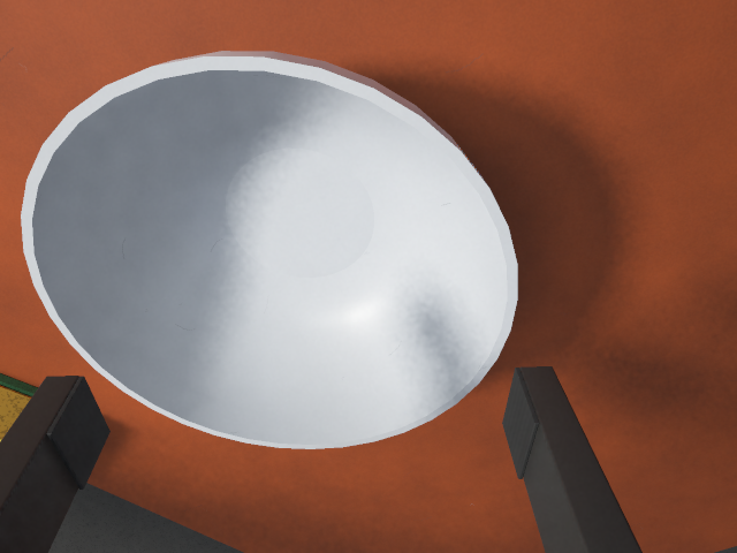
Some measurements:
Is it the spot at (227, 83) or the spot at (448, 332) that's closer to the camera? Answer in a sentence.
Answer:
The spot at (227, 83) is closer to the camera.
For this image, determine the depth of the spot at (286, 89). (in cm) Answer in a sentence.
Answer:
The spot at (286, 89) sits about 15.6 centimetres away.
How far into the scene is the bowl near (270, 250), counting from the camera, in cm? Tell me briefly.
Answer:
Estimated at 21.2 centimetres.
